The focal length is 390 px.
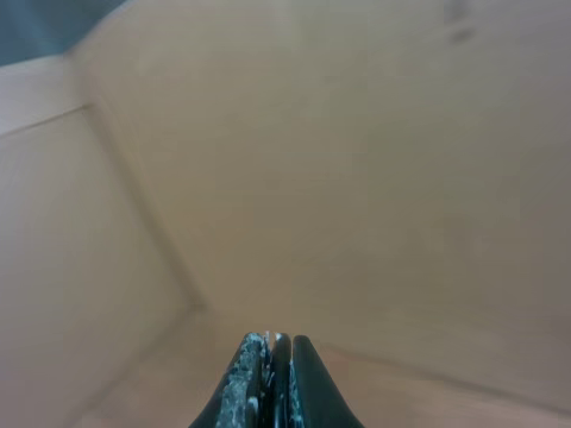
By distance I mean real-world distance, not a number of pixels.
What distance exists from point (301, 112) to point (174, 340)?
2.763ft

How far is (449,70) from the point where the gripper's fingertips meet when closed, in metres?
0.37

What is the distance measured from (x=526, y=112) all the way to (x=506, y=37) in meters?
0.07

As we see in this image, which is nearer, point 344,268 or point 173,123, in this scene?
point 344,268

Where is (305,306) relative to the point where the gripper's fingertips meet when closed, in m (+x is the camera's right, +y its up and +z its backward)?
(0.040, -0.156, -0.704)

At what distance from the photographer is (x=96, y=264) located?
100.8 centimetres

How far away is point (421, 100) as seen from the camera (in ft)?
1.36

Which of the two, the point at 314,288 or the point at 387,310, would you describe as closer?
the point at 387,310

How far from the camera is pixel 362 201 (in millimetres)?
549

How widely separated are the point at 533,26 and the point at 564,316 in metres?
0.33

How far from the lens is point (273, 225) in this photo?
71.8 centimetres

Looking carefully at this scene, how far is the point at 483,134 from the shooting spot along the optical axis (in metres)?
0.39

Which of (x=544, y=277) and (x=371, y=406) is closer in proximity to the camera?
(x=544, y=277)

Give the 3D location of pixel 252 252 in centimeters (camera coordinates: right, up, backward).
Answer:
(-6.9, -8.2, -81.9)

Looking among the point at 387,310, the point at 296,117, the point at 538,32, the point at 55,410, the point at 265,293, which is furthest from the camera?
the point at 55,410

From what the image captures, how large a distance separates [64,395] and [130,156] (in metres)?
0.62

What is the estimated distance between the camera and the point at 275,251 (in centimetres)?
76.2

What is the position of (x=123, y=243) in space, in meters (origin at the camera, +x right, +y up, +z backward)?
(-0.444, -0.080, -1.057)

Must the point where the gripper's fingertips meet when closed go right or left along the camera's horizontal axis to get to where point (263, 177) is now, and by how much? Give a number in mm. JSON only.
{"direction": "left", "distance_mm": 38}

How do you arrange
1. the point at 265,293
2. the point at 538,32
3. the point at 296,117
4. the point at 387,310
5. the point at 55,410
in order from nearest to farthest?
the point at 538,32 → the point at 296,117 → the point at 387,310 → the point at 265,293 → the point at 55,410

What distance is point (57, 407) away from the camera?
94.5cm

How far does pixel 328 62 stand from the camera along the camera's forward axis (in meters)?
0.46

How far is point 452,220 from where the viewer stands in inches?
18.58

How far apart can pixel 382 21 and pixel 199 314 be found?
3.292 feet

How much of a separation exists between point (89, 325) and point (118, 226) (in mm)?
265

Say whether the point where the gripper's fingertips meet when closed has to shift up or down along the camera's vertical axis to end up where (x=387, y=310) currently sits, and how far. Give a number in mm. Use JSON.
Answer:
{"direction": "down", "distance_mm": 127}

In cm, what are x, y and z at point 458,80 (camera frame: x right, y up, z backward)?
(17.2, 13.3, -37.9)
